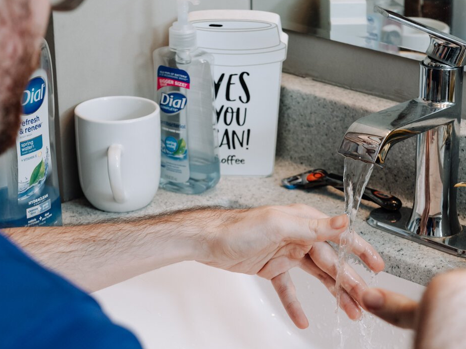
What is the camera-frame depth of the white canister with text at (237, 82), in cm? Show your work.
Edges: (238, 9), (238, 175)
Physical size across the line of sight ≈ 22.2 cm
Size in the image = 175 - 9 = 166 px
Focal length ≈ 870 px
Distance = focal length * physical size / size in the image = 870 * 22.2 / 166 = 116.3 cm
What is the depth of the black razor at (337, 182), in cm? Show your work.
Edges: (284, 178), (401, 203)
Physical size across the line of sight ≈ 16.4 cm
Size in the image = sqrt((401 - 284)^2 + (203 - 178)^2) = 120 px
Distance = focal length * physical size / size in the image = 870 * 16.4 / 120 = 118.9 cm
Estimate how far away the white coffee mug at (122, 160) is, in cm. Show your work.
Edges: (117, 96), (117, 212)
Physical size across the line of sight ≈ 14.6 cm
Size in the image = 212 - 96 = 116 px
Distance = focal length * physical size / size in the image = 870 * 14.6 / 116 = 109.5 cm
